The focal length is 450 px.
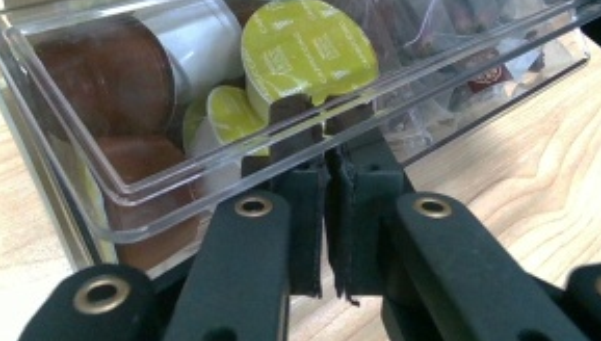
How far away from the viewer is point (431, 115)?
201mm

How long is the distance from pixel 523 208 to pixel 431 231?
0.238 meters

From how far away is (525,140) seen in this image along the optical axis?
31.1 cm

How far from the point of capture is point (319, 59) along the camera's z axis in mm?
165

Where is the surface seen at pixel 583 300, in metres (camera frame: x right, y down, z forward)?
(0.037, 0.017, 0.060)

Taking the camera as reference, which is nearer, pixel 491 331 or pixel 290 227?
pixel 491 331

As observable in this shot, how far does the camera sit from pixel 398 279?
0.079 metres

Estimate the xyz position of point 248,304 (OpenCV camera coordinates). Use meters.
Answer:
(-0.007, 0.017, 0.058)

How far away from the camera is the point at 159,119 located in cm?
15.9

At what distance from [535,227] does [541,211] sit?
1.4cm

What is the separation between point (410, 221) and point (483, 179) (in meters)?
0.231

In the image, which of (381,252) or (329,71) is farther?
(329,71)

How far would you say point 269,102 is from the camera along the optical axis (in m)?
0.152

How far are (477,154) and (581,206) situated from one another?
0.073m

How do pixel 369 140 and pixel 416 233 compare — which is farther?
pixel 369 140

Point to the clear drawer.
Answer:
[344, 119]

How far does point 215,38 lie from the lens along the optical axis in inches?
6.48

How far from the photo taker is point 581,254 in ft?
0.893
